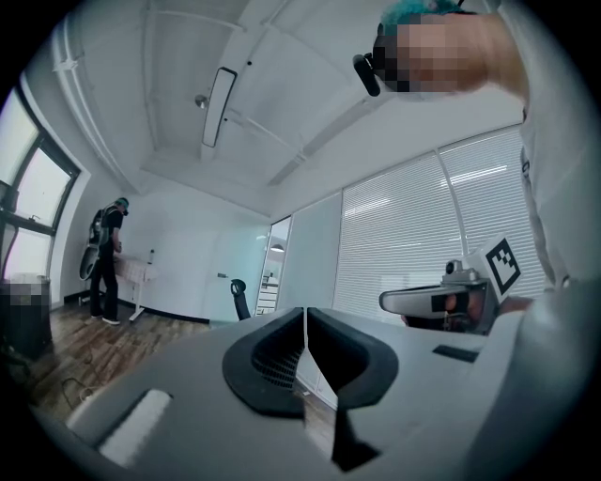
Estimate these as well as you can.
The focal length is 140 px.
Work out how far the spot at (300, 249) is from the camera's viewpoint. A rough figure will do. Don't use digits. two hundred five centimetres
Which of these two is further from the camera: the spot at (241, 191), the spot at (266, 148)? the spot at (241, 191)
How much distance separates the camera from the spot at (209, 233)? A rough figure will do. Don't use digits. two hundred forty-eight centimetres
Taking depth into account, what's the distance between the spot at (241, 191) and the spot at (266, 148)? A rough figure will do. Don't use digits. one hundred ten centimetres
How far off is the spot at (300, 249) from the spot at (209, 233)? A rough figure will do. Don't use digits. one hundred eighty-four centimetres
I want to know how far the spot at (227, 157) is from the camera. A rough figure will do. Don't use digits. two hundred sixty-eight centimetres
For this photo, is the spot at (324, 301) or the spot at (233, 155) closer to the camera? the spot at (324, 301)
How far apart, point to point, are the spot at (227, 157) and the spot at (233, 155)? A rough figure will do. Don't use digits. sixteen centimetres
